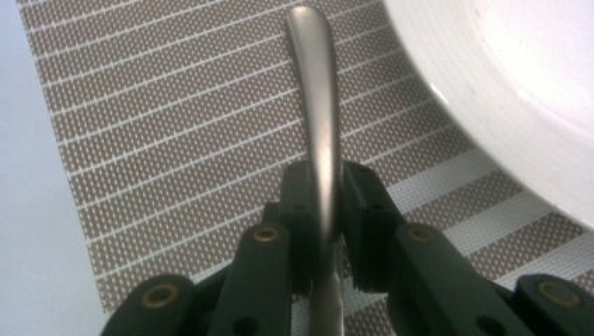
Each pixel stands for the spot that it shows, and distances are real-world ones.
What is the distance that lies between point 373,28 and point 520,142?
0.07m

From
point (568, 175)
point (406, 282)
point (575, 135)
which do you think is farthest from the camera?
point (575, 135)

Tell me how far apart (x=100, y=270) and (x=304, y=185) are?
0.08 metres

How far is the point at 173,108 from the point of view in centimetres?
11.6

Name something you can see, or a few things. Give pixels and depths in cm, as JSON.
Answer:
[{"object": "white bowl", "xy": [520, 77], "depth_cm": 11.8}, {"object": "striped placemat", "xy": [160, 140], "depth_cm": 11.3}]

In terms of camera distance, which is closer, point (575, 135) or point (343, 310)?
point (343, 310)

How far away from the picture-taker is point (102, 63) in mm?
119

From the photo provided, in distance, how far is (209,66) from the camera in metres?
0.12

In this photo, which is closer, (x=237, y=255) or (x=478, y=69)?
(x=237, y=255)

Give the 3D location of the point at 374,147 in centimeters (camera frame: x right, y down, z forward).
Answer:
(3.0, -0.8, 11.6)

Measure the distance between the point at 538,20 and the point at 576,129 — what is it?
0.162 feet

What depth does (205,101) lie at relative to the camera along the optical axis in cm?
11.7

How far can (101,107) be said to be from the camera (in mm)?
115

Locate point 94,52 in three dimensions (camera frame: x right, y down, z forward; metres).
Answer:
(-0.080, -0.046, 0.119)

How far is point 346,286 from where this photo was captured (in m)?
0.09

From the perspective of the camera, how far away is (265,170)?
4.41 inches

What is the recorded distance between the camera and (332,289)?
8.7 cm

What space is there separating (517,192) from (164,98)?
0.14 m
